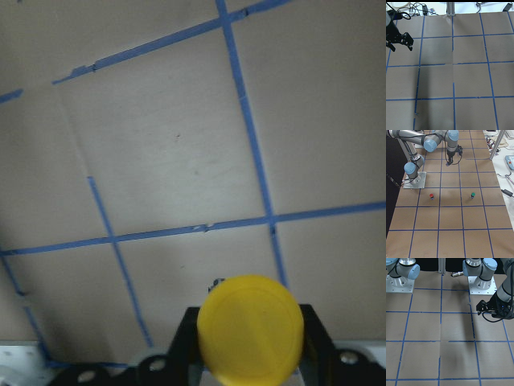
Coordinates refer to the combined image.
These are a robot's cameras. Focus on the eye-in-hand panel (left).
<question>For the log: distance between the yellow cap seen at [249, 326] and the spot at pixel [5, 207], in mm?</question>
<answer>471 millimeters</answer>
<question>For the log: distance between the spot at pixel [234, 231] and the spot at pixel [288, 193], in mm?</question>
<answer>79 millimeters</answer>
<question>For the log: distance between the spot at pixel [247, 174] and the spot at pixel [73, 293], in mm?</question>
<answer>288 millimeters</answer>
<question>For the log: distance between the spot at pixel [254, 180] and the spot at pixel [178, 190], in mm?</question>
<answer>93 millimeters</answer>
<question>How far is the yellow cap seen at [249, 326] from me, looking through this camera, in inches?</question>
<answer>5.3 inches</answer>
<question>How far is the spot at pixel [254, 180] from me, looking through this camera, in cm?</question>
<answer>43.3 centimeters</answer>
